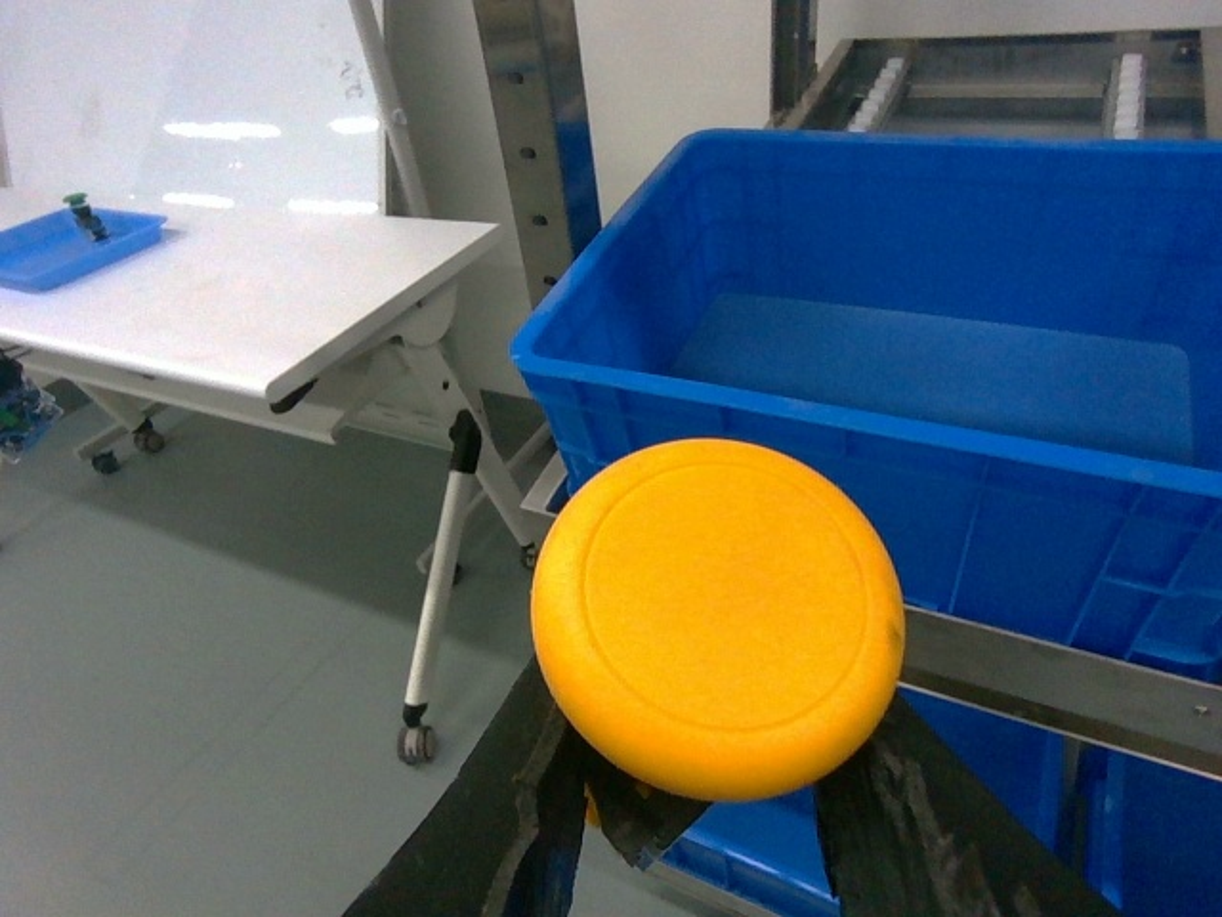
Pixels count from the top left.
**Is the yellow button's width under 8 cm? Answer yes or no.**
yes

**Based on this photo, what's the distance between the wheeled leg at (x=417, y=740) and the blue box at (x=969, y=325)? No need to be exact. Reply in plain English.**
Around 101 cm.

**distance from camera to the wheeled leg at (x=417, y=740)? No need to be exact. Reply in plain English.**
122 cm or so.

**depth from camera for the blue box at (x=969, y=325)
No need to be exact. Reply in plain English.**
66 cm or so.

**What's the depth to the yellow button? No need to be exact. Reply in plain English.**
7 cm.

